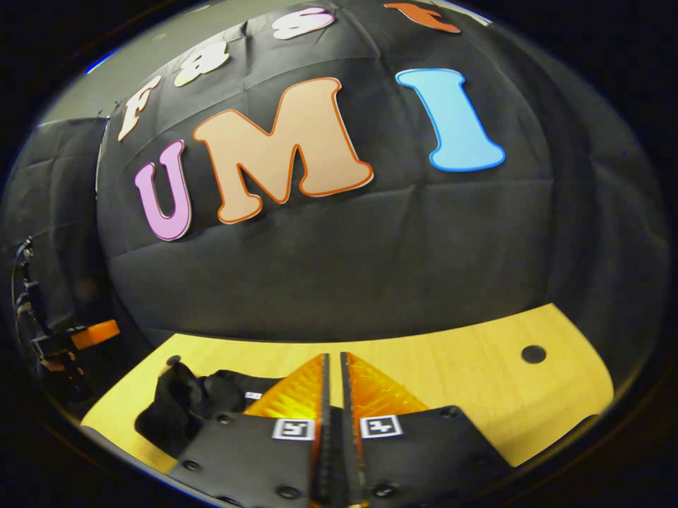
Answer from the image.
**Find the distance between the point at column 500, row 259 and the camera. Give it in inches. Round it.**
15 in.

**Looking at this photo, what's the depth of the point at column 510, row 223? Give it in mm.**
372 mm.

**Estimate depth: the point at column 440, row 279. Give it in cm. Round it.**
42 cm.

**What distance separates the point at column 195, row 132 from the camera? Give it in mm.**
429 mm.

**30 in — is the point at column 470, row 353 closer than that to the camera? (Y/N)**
Y.

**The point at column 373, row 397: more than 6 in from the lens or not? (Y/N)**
N.

